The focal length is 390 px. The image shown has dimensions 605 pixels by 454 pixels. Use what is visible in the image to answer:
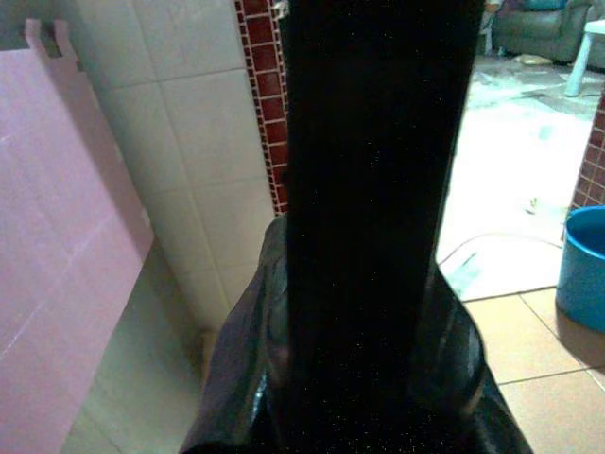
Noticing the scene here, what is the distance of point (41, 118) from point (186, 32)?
1.170ft

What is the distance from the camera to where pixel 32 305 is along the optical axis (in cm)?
42.6

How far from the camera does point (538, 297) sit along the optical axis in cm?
115.2

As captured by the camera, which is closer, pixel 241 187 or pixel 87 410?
pixel 87 410

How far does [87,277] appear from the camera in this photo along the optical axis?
1.774 ft

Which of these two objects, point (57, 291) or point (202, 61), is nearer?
point (57, 291)

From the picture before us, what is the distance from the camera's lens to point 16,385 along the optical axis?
1.258 ft

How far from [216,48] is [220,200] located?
342 millimetres

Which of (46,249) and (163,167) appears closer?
(46,249)

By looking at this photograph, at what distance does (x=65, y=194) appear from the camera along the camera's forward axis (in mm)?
532

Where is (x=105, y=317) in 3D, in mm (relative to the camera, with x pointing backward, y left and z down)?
(-566, 295, 136)

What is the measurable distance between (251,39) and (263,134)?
19.4cm

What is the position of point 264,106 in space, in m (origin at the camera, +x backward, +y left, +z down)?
(-0.825, 0.087, -0.254)

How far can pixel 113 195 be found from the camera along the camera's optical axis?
681 mm

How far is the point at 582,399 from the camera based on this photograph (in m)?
0.89

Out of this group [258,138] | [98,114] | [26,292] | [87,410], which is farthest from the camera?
[258,138]

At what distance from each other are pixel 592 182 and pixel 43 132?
1.39 metres

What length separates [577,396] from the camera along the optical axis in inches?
35.23

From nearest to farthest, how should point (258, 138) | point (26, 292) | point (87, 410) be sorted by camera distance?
1. point (26, 292)
2. point (87, 410)
3. point (258, 138)

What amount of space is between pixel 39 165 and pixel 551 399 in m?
1.12

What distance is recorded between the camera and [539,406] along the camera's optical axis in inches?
34.97

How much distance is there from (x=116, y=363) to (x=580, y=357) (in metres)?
1.07

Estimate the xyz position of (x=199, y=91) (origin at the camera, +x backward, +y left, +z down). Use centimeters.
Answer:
(-81.1, 22.2, -28.3)
